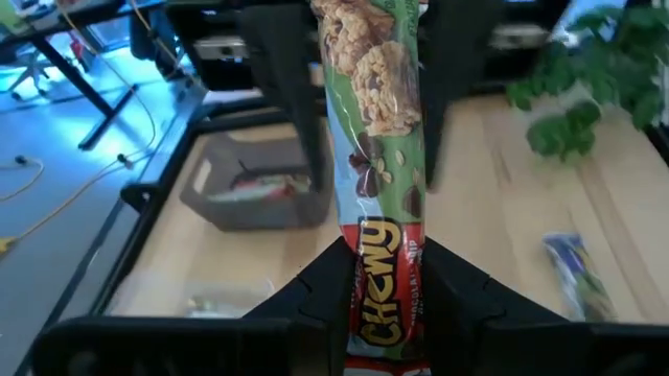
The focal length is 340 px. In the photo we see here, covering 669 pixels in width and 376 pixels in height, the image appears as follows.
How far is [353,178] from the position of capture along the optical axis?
0.293 ft

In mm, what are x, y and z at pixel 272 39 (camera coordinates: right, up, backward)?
(-29, 68, -151)

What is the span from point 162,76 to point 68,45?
3.200 feet

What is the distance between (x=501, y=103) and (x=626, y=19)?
0.170 meters

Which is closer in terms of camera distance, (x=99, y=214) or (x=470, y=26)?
(x=470, y=26)

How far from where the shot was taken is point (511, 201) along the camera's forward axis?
41.7 centimetres

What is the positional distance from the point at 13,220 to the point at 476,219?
266.3cm

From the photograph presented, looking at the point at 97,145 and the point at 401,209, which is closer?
the point at 401,209

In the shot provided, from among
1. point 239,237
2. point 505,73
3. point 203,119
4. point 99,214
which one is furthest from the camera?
point 99,214

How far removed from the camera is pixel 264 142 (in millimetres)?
532

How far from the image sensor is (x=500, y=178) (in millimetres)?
441

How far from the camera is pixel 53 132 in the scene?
2.596 metres

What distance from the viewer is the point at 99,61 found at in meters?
3.121

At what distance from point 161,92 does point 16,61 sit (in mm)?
1530

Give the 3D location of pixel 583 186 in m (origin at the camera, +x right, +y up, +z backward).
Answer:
(0.296, 0.006, -0.404)

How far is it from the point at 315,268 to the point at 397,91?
4.9 cm

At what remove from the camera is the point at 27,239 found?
6.185 feet

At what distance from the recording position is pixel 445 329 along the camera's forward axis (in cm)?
7.3

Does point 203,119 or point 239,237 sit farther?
point 203,119

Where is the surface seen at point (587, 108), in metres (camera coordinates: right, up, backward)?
(0.291, 0.097, -0.389)

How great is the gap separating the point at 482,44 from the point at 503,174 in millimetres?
332

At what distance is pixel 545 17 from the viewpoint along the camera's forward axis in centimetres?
16.9

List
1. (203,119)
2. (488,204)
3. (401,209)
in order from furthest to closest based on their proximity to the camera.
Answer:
(203,119), (488,204), (401,209)
